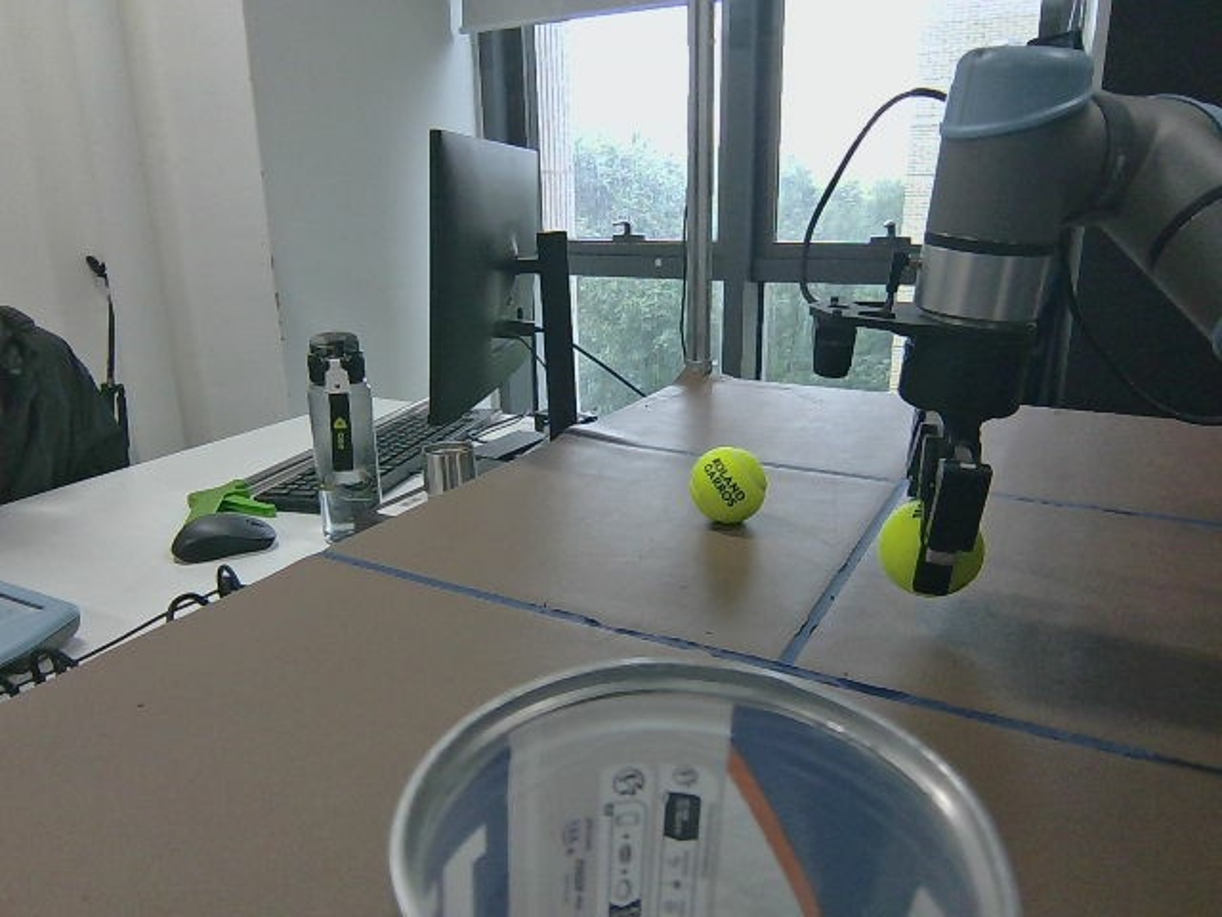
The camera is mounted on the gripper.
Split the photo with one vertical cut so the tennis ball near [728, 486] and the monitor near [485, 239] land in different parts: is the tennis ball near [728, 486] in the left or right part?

Right.

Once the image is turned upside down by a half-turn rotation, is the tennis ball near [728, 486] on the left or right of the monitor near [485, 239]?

Left.

